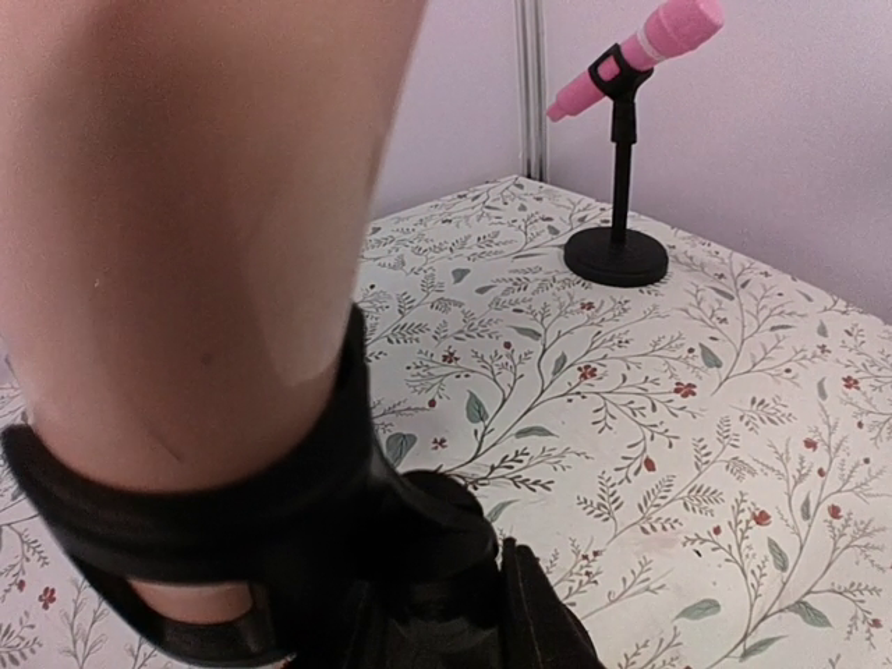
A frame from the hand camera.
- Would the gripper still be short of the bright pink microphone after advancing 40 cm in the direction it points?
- No.
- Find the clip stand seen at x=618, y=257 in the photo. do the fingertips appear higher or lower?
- Lower.
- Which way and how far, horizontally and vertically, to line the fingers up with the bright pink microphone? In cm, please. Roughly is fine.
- 18 cm right; 17 cm up.
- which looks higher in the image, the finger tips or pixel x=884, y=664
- The finger tips.
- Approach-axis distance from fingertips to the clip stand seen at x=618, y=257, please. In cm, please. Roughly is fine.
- ~38 cm.
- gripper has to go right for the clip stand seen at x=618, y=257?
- Yes.
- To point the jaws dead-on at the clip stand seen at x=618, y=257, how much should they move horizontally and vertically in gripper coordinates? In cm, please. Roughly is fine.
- 18 cm right; 4 cm down.
